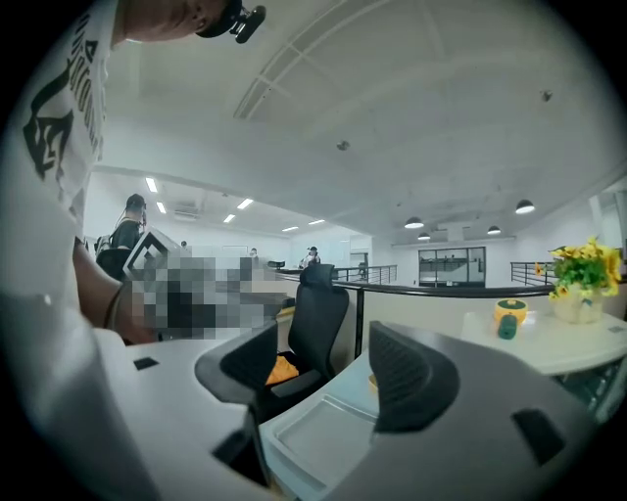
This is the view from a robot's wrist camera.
the spot at pixel (x=301, y=365) depth value (m): 0.9
nearer the camera, the spot at pixel (x=233, y=150) or the spot at pixel (x=350, y=335): spot at pixel (x=350, y=335)
the spot at pixel (x=292, y=199) camera range (m): 2.6
camera range to the spot at pixel (x=394, y=150) (m): 2.5
distance from camera to the spot at pixel (x=312, y=183) (m): 2.8
the spot at pixel (x=233, y=150) distance from the spot at pixel (x=310, y=193) (m): 1.6
d(the spot at pixel (x=292, y=199), the spot at pixel (x=350, y=335)) (m): 2.3
the spot at pixel (x=310, y=193) observed depth (m): 2.8
